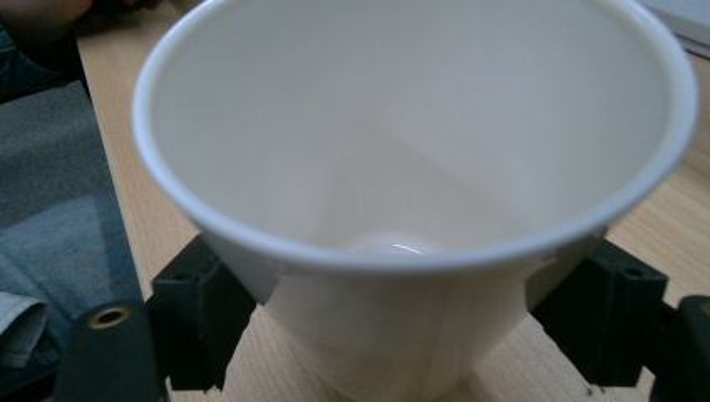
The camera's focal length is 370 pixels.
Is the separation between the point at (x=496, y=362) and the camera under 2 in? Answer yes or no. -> No.
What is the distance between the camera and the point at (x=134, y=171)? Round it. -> Approx. 7 in.
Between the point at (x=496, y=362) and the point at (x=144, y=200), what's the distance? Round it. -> Approx. 7 in.
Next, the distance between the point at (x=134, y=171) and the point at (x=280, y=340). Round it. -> Approx. 5 in.
